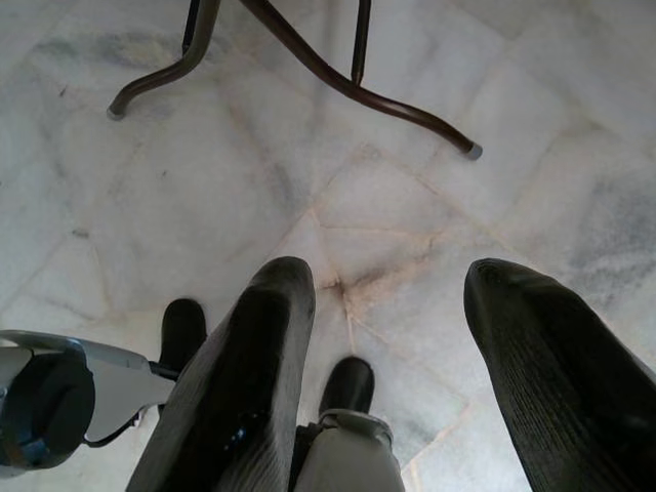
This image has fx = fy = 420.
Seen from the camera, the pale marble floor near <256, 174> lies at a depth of 71.3 cm.
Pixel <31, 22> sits 82.3 cm from the camera.
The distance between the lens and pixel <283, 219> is 69.4 cm.
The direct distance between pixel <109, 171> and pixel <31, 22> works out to 38.1 cm.
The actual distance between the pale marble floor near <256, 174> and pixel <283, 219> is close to 9.4 cm.
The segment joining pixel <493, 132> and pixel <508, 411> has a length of 68.4 cm.
